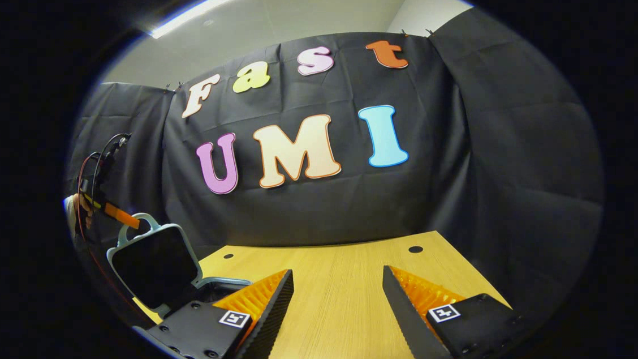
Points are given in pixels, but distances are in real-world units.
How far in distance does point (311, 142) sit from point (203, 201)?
63.7 centimetres

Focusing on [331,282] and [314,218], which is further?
[314,218]

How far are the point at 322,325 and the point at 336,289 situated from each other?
15.1 centimetres

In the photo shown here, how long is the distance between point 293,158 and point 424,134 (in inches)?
22.93

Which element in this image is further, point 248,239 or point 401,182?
point 248,239

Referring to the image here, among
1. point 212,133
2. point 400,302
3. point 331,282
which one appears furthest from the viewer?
point 212,133

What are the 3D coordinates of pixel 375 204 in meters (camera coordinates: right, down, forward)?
(0.233, 0.116, 0.707)

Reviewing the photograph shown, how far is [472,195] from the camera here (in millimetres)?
641

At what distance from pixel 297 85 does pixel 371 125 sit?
1.389 ft

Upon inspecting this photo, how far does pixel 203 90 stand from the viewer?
0.86 m

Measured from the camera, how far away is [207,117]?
0.82 metres

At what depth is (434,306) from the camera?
6.5cm

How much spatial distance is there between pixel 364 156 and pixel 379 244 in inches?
16.38

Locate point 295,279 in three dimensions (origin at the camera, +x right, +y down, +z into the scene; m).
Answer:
(-0.085, 0.365, 0.503)

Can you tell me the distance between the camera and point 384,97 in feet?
2.31

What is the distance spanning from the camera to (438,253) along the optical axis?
476 millimetres

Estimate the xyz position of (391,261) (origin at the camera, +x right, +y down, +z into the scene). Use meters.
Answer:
(0.241, 0.313, 0.513)

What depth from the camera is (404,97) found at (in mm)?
688

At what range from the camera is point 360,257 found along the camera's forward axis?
58.9cm

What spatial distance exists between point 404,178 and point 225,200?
0.82 meters

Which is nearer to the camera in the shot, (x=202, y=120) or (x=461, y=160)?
(x=461, y=160)

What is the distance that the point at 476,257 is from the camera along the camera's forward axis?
1.892 ft

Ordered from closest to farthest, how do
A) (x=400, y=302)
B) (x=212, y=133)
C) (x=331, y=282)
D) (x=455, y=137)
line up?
1. (x=400, y=302)
2. (x=331, y=282)
3. (x=455, y=137)
4. (x=212, y=133)
